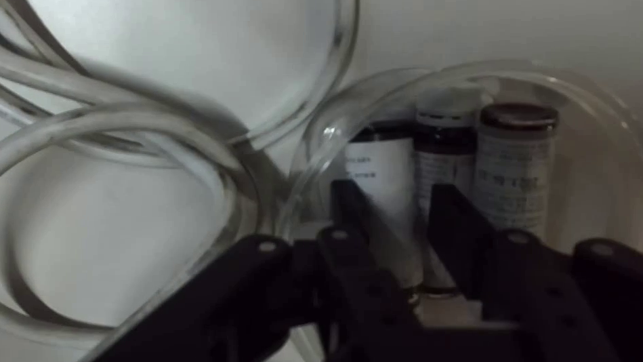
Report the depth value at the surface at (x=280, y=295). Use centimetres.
About 11.8 cm from the camera.
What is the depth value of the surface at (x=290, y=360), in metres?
Somewhere near 0.243 m.
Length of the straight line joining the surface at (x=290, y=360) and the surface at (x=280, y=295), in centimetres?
I get 13.8 cm.
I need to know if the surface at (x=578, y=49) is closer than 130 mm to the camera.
no
